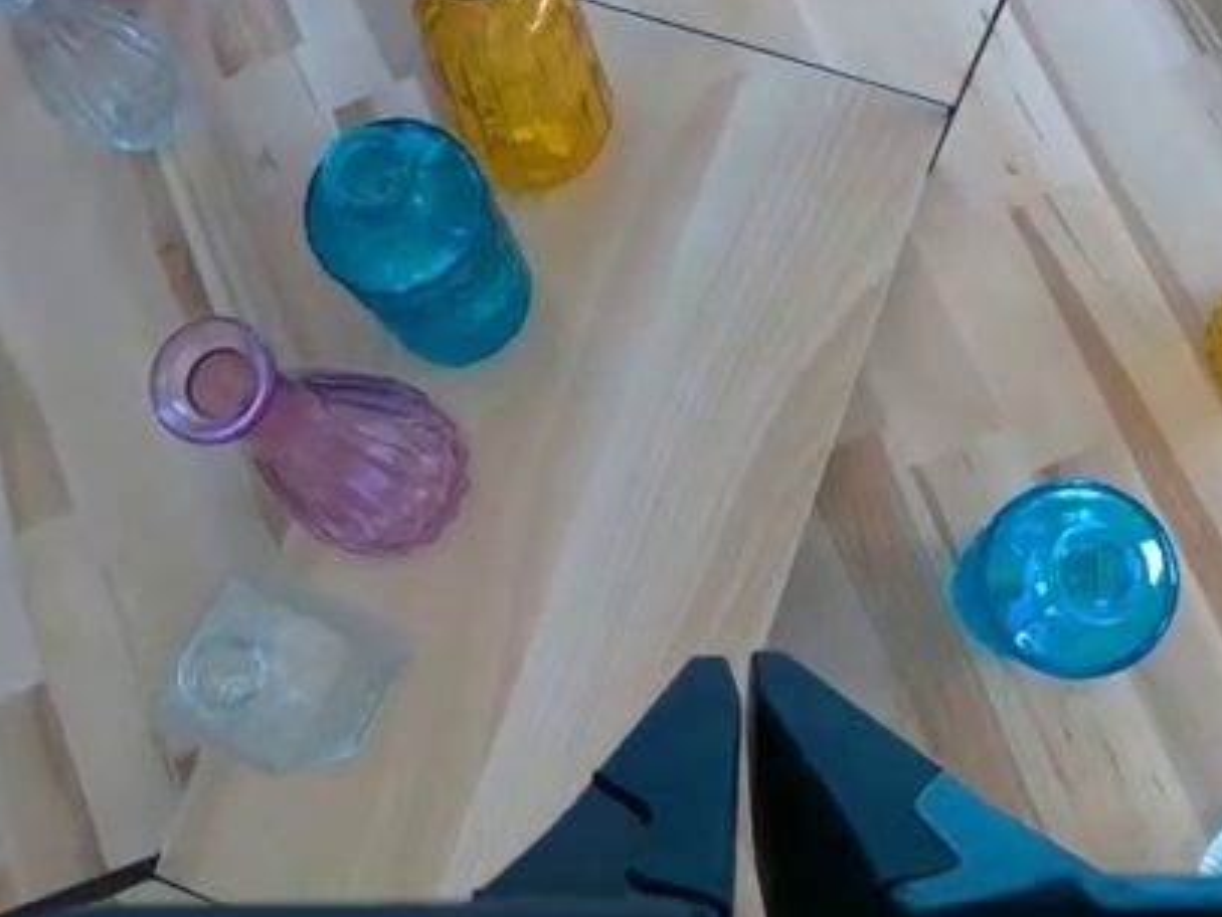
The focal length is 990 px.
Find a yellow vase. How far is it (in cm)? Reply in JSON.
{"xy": [508, 34], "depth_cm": 32.4}
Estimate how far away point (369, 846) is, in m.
0.385
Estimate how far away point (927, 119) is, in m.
0.404
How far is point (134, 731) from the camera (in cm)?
44.2
